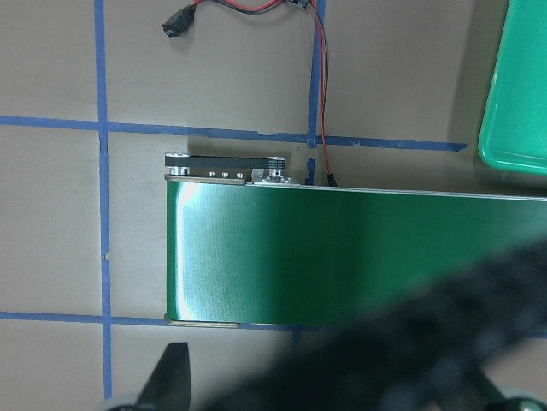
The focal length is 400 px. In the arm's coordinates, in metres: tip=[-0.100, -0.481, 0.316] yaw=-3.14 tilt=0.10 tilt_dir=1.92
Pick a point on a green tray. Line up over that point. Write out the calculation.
Green tray: at (514, 133)
Spot straight below the gripper: (279, 215)
Offset right in the picture ≈ 0.283 m
Offset up in the picture ≈ 0.081 m
Picture right, in the arm's axes = (cos(yaw), sin(yaw)) = (cos(-3.14), sin(-3.14)) = (-1.000, -0.002)
Picture up, in the arm's axes = (-sin(yaw), cos(yaw)) = (0.002, -1.000)
Move = offset right × picture right + offset up × picture up = 0.283 × (-1.000, -0.002) + 0.081 × (0.002, -1.000) = (-0.283, -0.082) m
Target = tip + move = (-0.100, -0.481) + (-0.283, -0.082) = (-0.383, -0.563) m
Length of the move = √((-0.283)² + (-0.082)²) = 0.295 m
Already lined up (within 0.02 m)? 0.295 ≥ 0.02, so no
